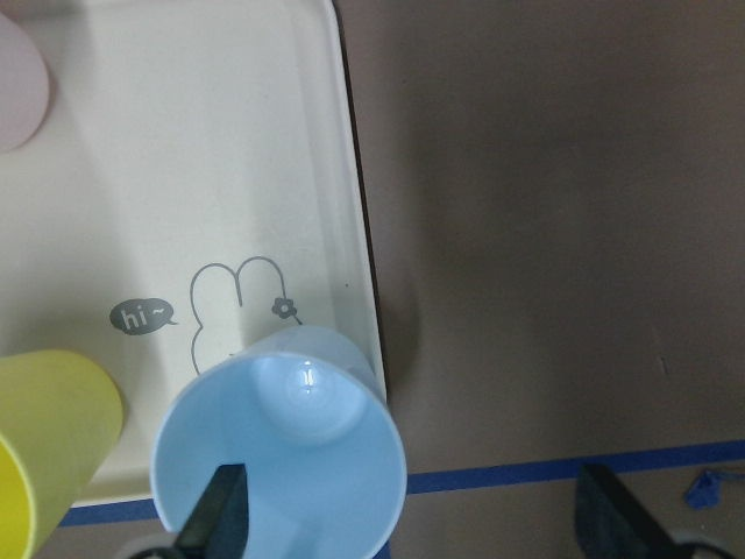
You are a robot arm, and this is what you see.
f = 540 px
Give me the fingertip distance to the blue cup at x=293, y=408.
0.100m.

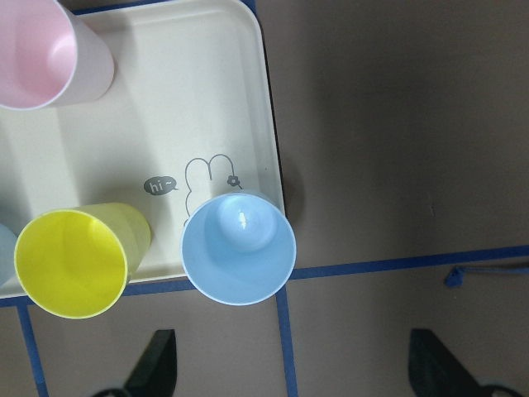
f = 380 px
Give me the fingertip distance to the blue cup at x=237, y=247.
0.180m.

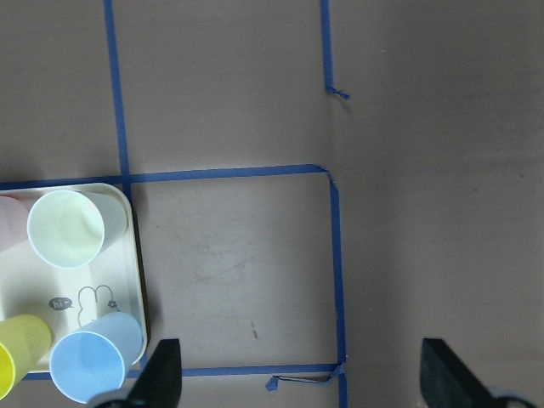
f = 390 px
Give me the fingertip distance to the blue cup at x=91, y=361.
0.385m.

